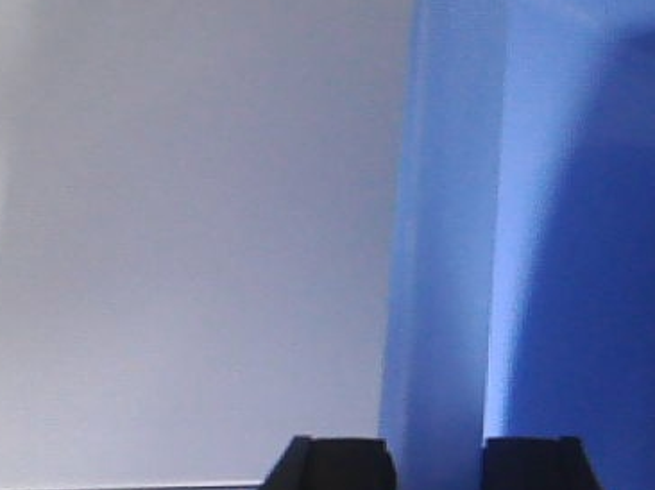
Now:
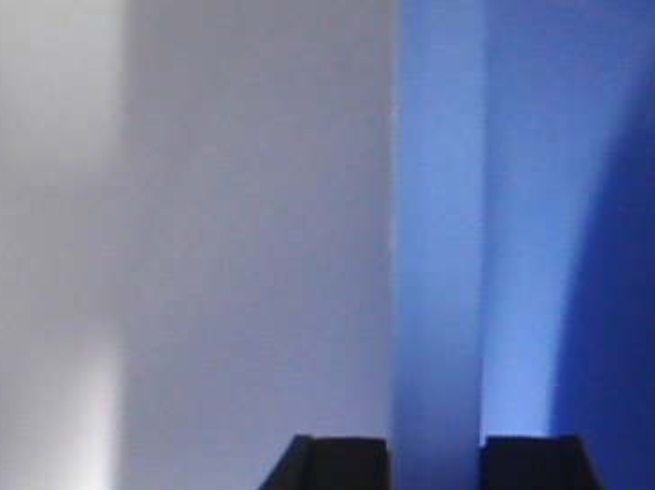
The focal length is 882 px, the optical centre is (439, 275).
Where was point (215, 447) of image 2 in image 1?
[176, 172]
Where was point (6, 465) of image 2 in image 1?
out of view
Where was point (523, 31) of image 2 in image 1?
out of view
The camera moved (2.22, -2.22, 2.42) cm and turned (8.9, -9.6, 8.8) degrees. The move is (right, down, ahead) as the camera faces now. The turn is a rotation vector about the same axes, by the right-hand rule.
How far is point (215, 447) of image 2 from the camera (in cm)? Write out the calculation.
In image 1: (176, 172)
Lens distortion: small
Without the rotation = (176, 172) rotated by (-8.9, 9.6, -8.8) degrees = (329, 339)
Shift in x = 329 − 215 = 114 px
Pixels from centre = 329 − 439 = -110 px
Depth = (focal length × move right − pixels from centre × move ahead) ÷ shift = (882 × 2.22 − (-110) × 2.42) ÷ 114 = (1958.04 − (-266.2)) ÷ 114 = 2224.24 ÷ 114 = 19.5 cm
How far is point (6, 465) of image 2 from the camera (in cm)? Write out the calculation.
In image 1: out of view, so can't triangulate
Estimated depth ≈ 17.3 cm
